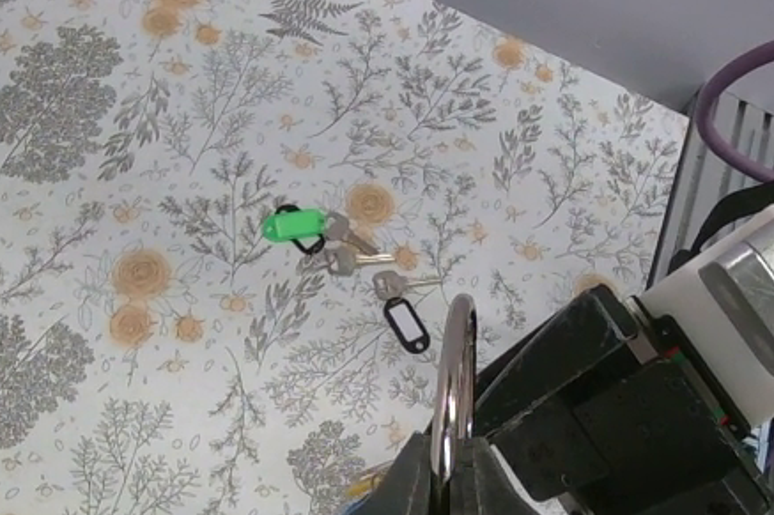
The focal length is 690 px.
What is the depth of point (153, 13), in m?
0.58
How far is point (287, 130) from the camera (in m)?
0.57
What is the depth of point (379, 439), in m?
0.49
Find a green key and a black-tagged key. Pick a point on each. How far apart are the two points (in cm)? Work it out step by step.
Green key: at (296, 227), depth ≈ 53.1 cm
Black-tagged key: at (402, 324), depth ≈ 52.7 cm
Difference in the image plane ≈ 11.2 cm
Depth difference = 53.1 - 52.7 = 0.4 cm
Distance = √(difference in the image plane² + depth difference²) = √(11.2² + 0.4²) = 11.2 cm
